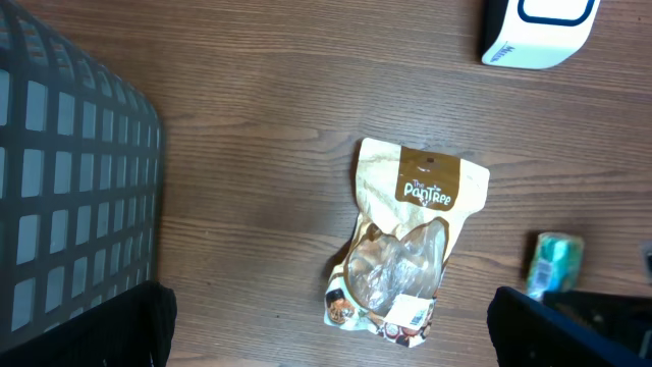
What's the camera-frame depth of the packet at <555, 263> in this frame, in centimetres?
About 36.7 centimetres.
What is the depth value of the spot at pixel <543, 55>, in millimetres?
Estimated at 353 millimetres.
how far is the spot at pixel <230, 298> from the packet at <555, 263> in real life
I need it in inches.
About 14.8 inches, straight-line.
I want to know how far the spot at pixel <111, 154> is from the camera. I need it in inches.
About 10.4 inches.
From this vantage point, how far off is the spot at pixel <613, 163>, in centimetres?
Approximately 40.0 centimetres.
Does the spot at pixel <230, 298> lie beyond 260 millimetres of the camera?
yes
